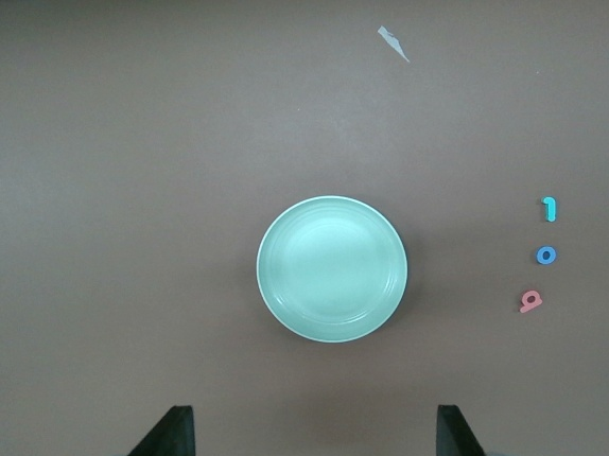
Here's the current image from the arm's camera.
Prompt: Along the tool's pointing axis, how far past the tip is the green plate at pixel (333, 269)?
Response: 40.0 centimetres

